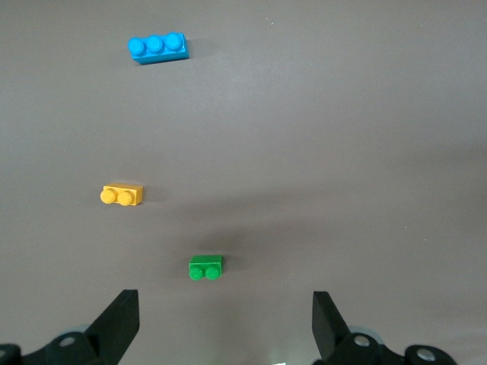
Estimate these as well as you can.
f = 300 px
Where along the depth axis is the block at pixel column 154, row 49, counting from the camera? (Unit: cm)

I'd estimate 50.1 cm.

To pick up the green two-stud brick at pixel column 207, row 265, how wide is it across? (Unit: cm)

About 4.3 cm, judging by the image.

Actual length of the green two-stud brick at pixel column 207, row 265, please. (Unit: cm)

Around 6.6 cm long.

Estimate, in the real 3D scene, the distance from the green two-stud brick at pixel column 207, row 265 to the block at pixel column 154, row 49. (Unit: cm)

Estimated: 40.9 cm.

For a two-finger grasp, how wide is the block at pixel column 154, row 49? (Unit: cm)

Looks like 4.7 cm.

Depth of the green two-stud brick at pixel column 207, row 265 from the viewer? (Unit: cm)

Close to 58.4 cm.

